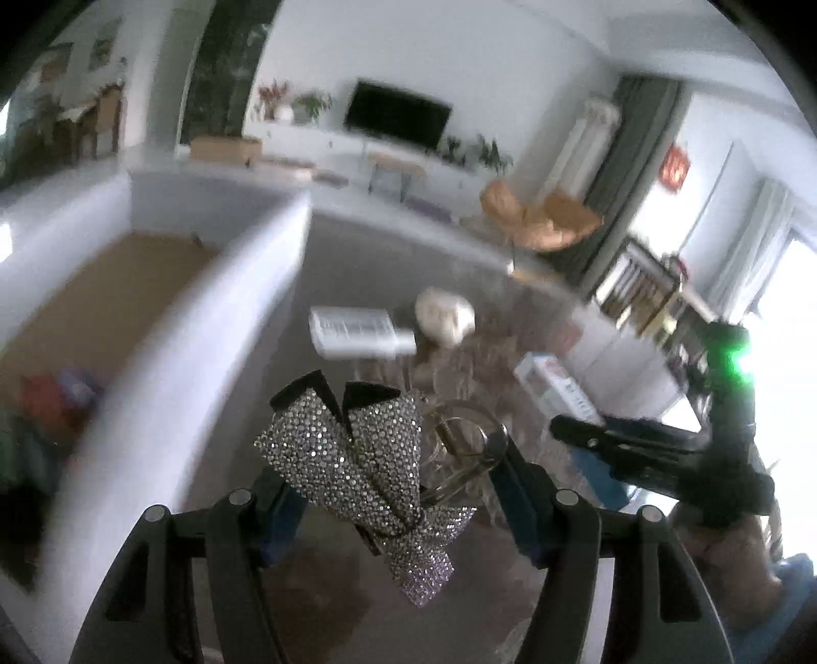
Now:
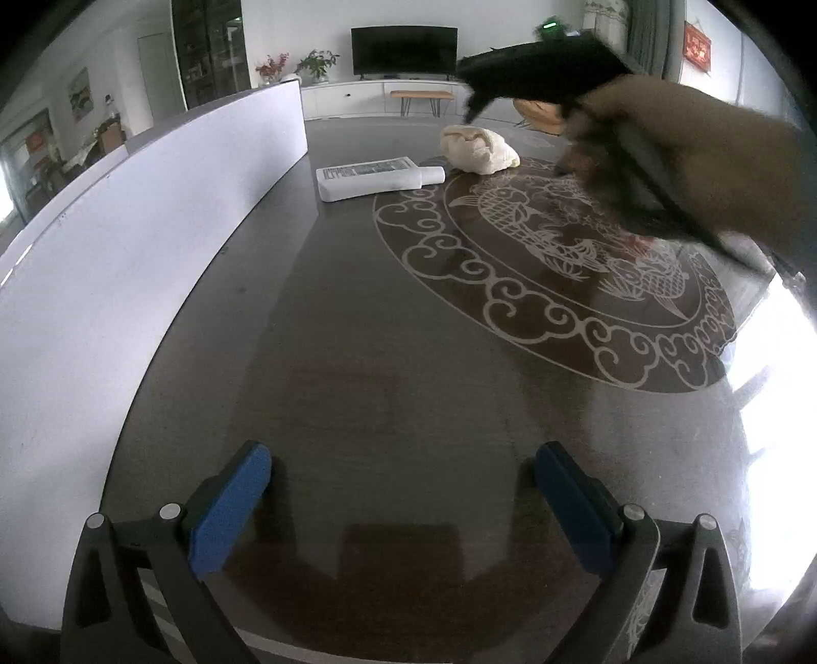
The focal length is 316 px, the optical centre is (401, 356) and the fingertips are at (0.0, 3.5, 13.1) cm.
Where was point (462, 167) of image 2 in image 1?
[430, 338]
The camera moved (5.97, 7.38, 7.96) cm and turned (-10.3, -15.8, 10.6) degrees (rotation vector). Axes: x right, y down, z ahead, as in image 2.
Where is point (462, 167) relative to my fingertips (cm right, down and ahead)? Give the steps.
Match in image 1: (430, 338)
Lens distortion: too large to triangulate
Depth by eye ≈ 26.0 cm
Right of the camera ≈ 5.9 cm
Down from the camera ≈ -18.1 cm
Offset = (right, down, depth) - fingertips = (5.9, -18.1, 26.0) - (0.0, 3.5, 13.1) = (5.9, -21.6, 12.9) cm
Is that point where the fingertips would close? no
